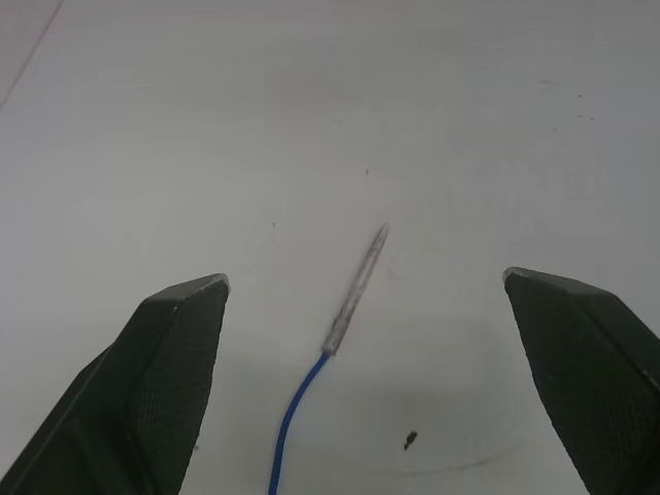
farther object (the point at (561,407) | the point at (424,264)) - the point at (424,264)
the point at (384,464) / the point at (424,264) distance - 72mm
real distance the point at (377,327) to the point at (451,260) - 38mm
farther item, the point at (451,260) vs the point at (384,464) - the point at (451,260)
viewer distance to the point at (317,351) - 155mm
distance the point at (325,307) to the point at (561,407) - 96mm
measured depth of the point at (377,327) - 153mm
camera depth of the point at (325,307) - 161mm
